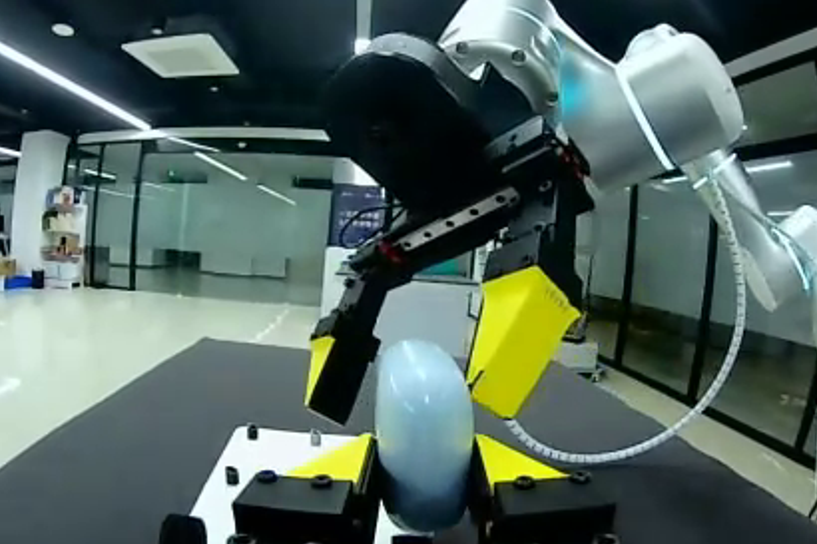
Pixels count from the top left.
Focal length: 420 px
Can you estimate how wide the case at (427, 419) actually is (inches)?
1 in.
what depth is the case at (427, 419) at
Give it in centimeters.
10 cm.
